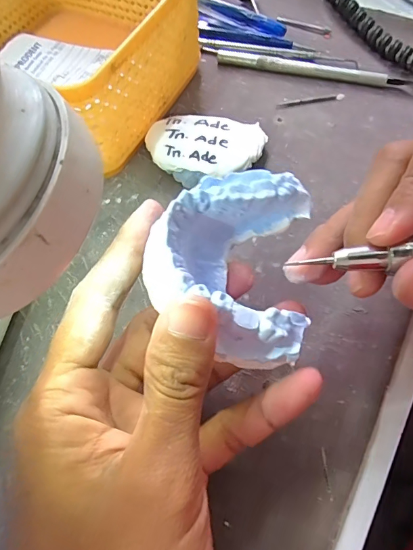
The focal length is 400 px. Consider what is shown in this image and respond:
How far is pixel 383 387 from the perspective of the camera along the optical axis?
18.4cm

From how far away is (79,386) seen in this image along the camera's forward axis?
0.132 meters

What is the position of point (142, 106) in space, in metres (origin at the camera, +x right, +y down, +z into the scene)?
(-0.038, -0.099, 0.237)

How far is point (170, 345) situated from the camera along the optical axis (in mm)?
123

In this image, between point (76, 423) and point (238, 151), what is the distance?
16.6cm

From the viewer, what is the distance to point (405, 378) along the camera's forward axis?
187 millimetres

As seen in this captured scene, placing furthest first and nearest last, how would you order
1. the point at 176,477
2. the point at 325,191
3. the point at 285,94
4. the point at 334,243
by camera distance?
1. the point at 285,94
2. the point at 325,191
3. the point at 334,243
4. the point at 176,477

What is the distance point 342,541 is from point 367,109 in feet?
0.798

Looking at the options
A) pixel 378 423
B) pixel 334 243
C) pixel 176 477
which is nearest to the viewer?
pixel 176 477

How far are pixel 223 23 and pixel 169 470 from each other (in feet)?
0.994

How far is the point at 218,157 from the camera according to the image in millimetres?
223

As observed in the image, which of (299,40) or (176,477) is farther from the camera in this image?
(299,40)

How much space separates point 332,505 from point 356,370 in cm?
5.7

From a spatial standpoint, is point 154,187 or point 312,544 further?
point 154,187

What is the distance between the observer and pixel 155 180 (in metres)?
0.241

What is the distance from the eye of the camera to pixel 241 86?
27.6 centimetres

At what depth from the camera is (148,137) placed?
24.0cm

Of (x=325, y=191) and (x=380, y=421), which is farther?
(x=325, y=191)

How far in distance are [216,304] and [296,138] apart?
0.536 ft

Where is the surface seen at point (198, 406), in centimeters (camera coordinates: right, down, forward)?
(-0.2, 4.0, 12.2)

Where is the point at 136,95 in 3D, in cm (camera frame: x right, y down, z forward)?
(-3.9, -10.1, 22.7)

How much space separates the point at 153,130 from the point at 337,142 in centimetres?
11.4

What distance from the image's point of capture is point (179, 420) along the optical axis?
116mm
